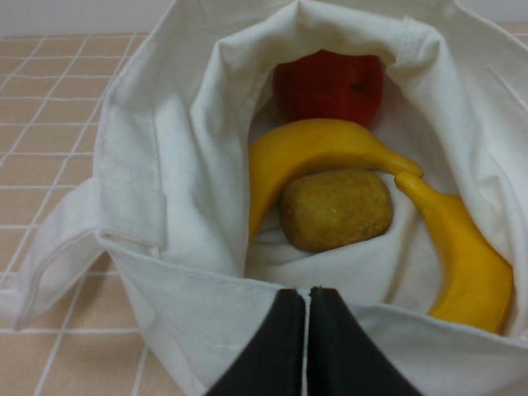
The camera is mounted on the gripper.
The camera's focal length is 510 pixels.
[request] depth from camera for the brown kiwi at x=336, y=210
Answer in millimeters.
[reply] about 291 mm
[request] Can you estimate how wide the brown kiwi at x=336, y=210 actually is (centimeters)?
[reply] about 4.6 cm
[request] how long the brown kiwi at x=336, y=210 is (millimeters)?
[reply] about 68 mm
